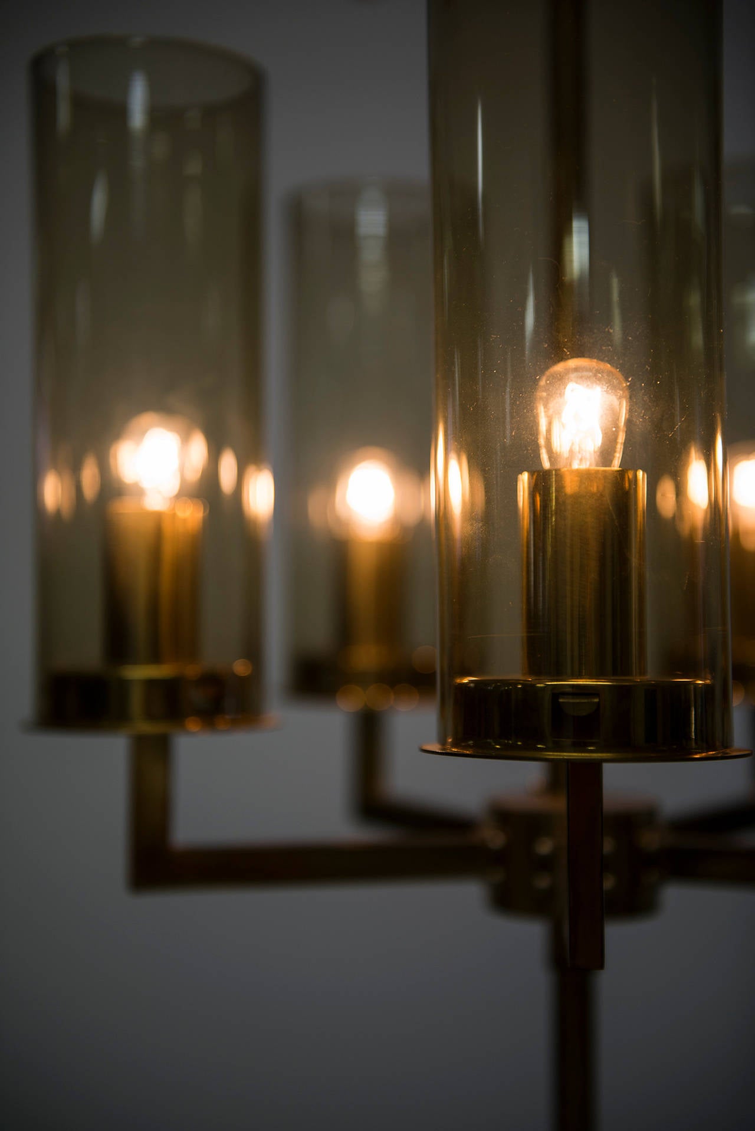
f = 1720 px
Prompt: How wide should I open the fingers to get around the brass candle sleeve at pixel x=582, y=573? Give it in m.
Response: 0.03 meters.

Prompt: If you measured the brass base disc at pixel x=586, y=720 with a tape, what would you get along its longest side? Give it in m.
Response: 0.09 meters.

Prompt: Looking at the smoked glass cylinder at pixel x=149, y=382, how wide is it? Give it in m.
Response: 0.08 meters.

